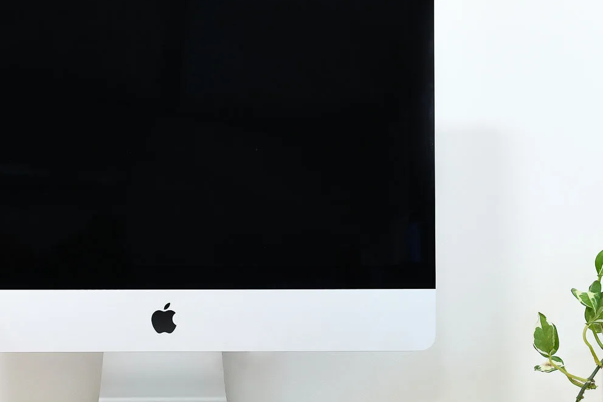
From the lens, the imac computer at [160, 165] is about 116.3 cm away.
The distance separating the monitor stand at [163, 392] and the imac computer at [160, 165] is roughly 20.8 cm.
